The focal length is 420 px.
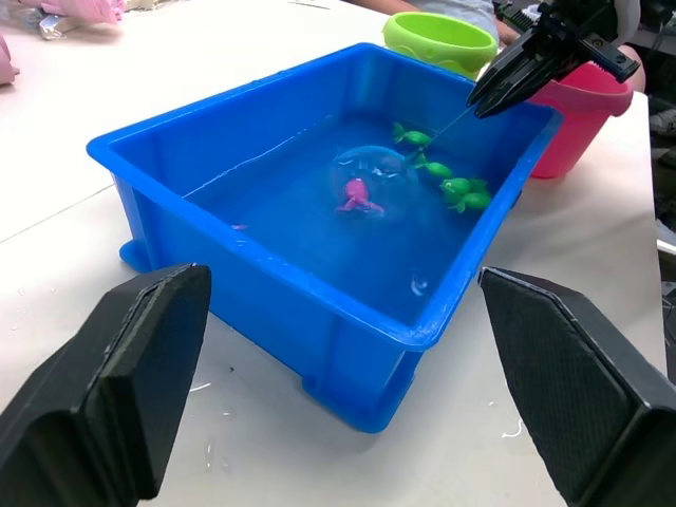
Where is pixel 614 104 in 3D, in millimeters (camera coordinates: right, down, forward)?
(217, -118, 328)

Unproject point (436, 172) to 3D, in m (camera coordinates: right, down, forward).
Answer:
(0.083, -0.068, 0.357)

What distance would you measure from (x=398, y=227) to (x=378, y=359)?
14.6cm

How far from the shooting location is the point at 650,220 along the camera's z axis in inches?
15.50

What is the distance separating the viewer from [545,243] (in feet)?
1.100

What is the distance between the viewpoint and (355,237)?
28.2 centimetres

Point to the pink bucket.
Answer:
[580,117]

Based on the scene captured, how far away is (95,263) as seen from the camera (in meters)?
0.249

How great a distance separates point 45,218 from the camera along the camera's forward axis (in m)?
0.273

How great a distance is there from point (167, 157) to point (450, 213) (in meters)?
0.203

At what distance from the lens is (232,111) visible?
26.7cm

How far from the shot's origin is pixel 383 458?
19.2 cm

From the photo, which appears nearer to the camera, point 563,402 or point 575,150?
point 563,402

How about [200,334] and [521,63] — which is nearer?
[200,334]

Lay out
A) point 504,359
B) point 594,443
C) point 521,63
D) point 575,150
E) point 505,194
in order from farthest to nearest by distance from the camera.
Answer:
point 575,150 → point 521,63 → point 505,194 → point 504,359 → point 594,443

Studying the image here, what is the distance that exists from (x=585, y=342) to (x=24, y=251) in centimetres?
29.7

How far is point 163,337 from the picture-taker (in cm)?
6.7

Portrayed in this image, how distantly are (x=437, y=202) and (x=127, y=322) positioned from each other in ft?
0.944
